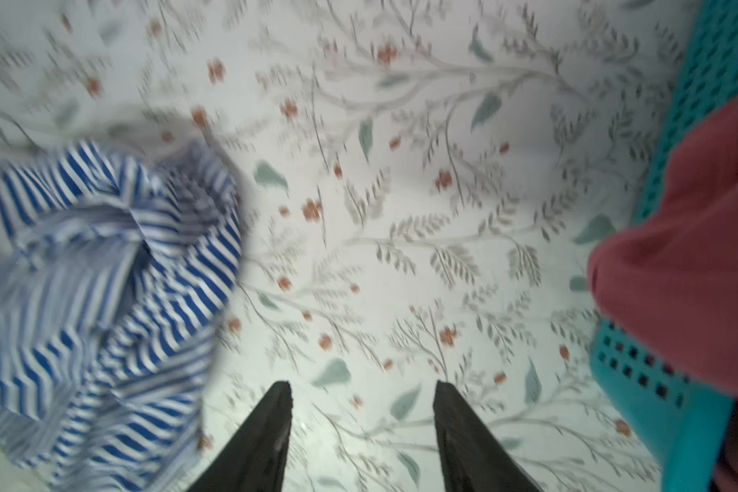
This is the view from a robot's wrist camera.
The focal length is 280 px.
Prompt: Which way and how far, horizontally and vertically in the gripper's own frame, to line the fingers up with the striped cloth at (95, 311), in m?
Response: 0.194 m to the left, then 0.047 m down

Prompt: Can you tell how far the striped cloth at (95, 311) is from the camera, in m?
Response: about 0.202 m

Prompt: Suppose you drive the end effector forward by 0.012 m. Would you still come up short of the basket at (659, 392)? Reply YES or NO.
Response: YES

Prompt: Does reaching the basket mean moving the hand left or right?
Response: right

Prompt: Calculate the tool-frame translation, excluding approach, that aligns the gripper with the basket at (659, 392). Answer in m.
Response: 0.145 m to the right, then 0.035 m down

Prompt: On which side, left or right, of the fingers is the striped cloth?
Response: left

